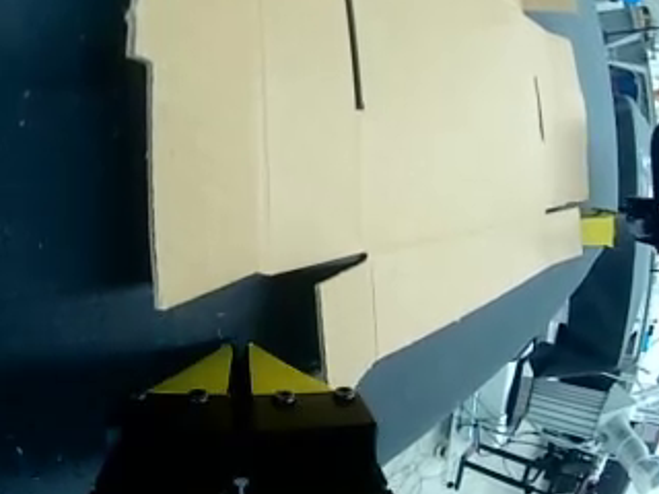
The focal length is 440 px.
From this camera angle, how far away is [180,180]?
0.08 m

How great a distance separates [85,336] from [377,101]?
117 millimetres

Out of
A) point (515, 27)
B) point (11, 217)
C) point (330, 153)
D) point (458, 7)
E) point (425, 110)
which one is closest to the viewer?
point (11, 217)

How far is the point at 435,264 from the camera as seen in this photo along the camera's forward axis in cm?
17.6

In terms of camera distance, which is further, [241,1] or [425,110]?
[425,110]

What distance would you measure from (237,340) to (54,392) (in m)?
0.05

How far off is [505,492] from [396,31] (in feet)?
12.62

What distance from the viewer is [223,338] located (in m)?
0.11

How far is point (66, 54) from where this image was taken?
0.243ft

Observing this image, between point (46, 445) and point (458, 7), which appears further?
point (458, 7)

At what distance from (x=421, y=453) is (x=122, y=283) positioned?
193.8 cm

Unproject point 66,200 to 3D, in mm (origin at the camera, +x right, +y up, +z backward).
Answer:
(-55, 9, -79)

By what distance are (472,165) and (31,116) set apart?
0.18 meters

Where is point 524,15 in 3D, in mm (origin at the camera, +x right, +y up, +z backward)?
(150, 158, -259)

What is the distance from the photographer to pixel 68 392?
83 mm

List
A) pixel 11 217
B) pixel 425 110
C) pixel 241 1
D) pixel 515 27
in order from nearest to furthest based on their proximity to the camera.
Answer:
pixel 11 217 < pixel 241 1 < pixel 425 110 < pixel 515 27

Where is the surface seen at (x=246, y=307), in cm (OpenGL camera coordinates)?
(-2.2, -1.7, -11.5)

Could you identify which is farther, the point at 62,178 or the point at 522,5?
the point at 522,5

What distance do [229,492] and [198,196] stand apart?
0.186ft

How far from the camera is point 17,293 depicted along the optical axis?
0.240ft

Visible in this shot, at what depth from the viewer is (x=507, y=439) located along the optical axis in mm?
1609

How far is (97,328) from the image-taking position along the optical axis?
8.7 centimetres

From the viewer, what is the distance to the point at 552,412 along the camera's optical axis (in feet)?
5.29
